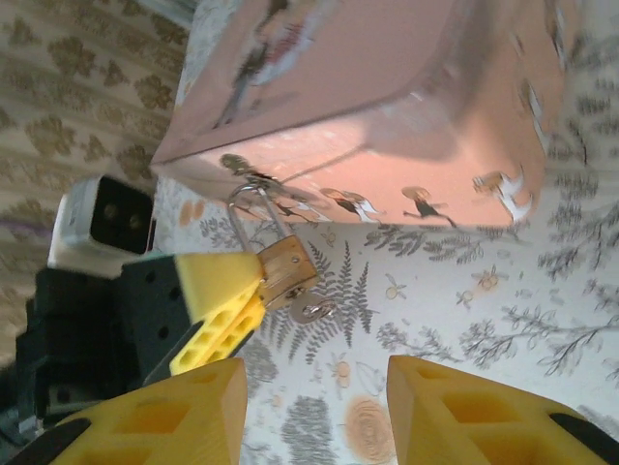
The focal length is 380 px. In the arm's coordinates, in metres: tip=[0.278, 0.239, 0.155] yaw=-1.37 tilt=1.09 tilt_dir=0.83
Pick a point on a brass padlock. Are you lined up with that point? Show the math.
Brass padlock: pixel (283, 269)
Where the gripper would land if lowered vertically: (532, 370)
Gap right in the image ~ -0.062 m
Gap up in the image ~ 0.046 m
Image right, in the arm's axes = (cos(yaw), sin(yaw)) = (cos(-1.37), sin(-1.37)) = (0.199, -0.980)
Image up, in the arm's axes = (-sin(yaw), cos(yaw)) = (0.980, 0.199)
Move = gap right * image right + gap up * image up = -0.062 * (0.199, -0.980) + 0.046 * (0.980, 0.199) = (0.033, 0.070) m
Goal = tip + move = (0.278, 0.239) + (0.033, 0.070) = (0.311, 0.309) m
Length of the move = sqrt(0.033**2 + 0.070**2) = 0.077 m
Lined up (within 0.02 m)? 0.077 >= 0.02, so no
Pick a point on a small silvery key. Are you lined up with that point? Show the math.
Small silvery key: pixel (310, 311)
Where the gripper would land if lowered vertically: (532, 370)
Gap right in the image ~ -0.057 m
Gap up in the image ~ 0.028 m
Image right, in the arm's axes = (cos(yaw), sin(yaw)) = (cos(-1.37), sin(-1.37)) = (0.199, -0.980)
Image up, in the arm's axes = (-sin(yaw), cos(yaw)) = (0.980, 0.199)
Move = gap right * image right + gap up * image up = -0.057 * (0.199, -0.980) + 0.028 * (0.980, 0.199) = (0.016, 0.061) m
Goal = tip + move = (0.278, 0.239) + (0.016, 0.061) = (0.294, 0.300) m
Length of the move = sqrt(0.016**2 + 0.061**2) = 0.063 m
Lined up (within 0.02 m)? 0.063 >= 0.02, so no
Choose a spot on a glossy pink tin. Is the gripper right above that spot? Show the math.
Glossy pink tin: pixel (387, 87)
Where the gripper would land if lowered vertically: (532, 370)
Gap right in the image ~ 0.019 m (measured parallel to the ground, though from here the point appears left of the landing spot)
Gap up in the image ~ 0.086 m
Image right, in the arm's axes = (cos(yaw), sin(yaw)) = (cos(-1.37), sin(-1.37)) = (0.199, -0.980)
Image up, in the arm's axes = (-sin(yaw), cos(yaw)) = (0.980, 0.199)
Move = gap right * image right + gap up * image up = 0.019 * (0.199, -0.980) + 0.086 * (0.980, 0.199) = (0.088, -0.002) m
Goal = tip + move = (0.278, 0.239) + (0.088, -0.002) = (0.366, 0.237) m
Length of the move = sqrt(0.088**2 + (-0.002)**2) = 0.088 m
Lined up (within 0.02 m)? 0.088 >= 0.02, so no
